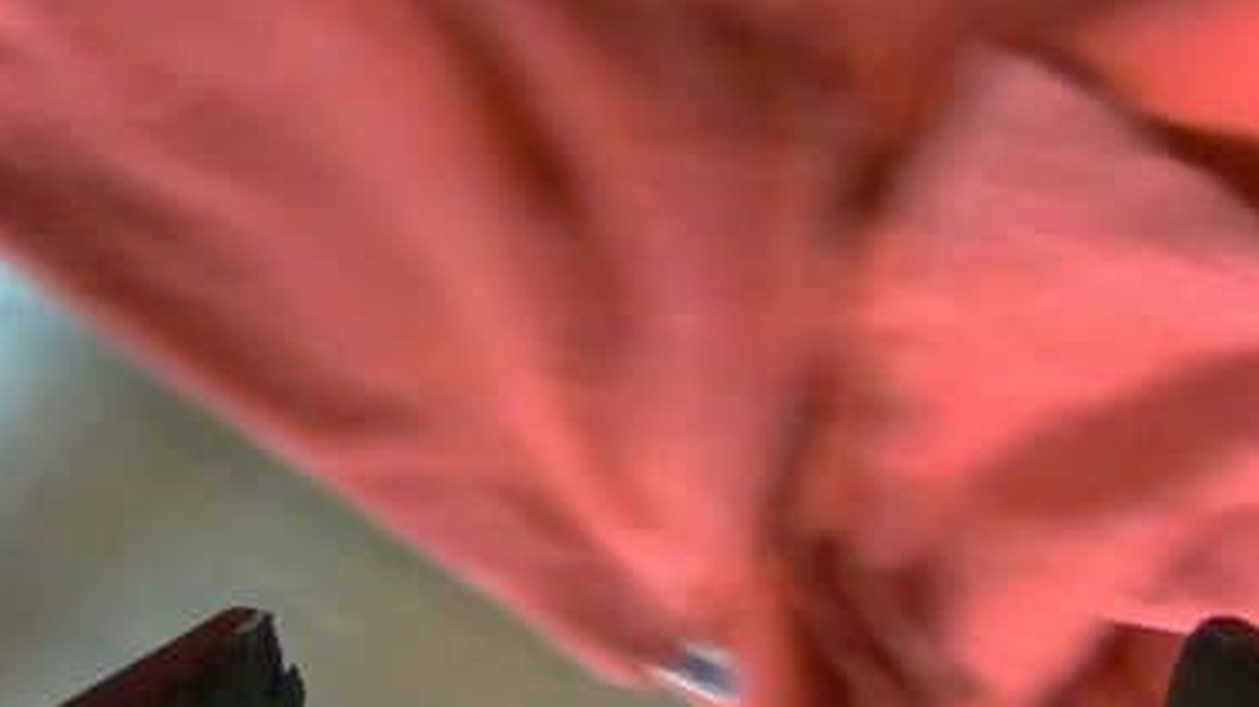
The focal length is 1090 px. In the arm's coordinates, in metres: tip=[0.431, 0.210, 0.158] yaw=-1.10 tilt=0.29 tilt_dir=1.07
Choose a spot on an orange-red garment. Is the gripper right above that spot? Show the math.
Orange-red garment: pixel (922, 306)
Where the gripper would land: (843, 316)
Offset right in the image ≈ 0.017 m
Offset up in the image ≈ 0.005 m
Image right, in the arm's axes = (cos(yaw), sin(yaw)) = (cos(-1.10), sin(-1.10)) = (0.454, -0.891)
Image up, in the arm's axes = (-sin(yaw), cos(yaw)) = (0.891, 0.454)
Move = offset right × image right + offset up × image up = 0.017 × (0.454, -0.891) + 0.005 × (0.891, 0.454) = (0.012, -0.013) m
Goal = tip + move = (0.431, 0.210) + (0.012, -0.013) = (0.443, 0.197) m
Length of the move = √(0.012² + (-0.013)²) = 0.018 m
Lined up (within 0.02 m)? 0.018 < 0.02, so yes
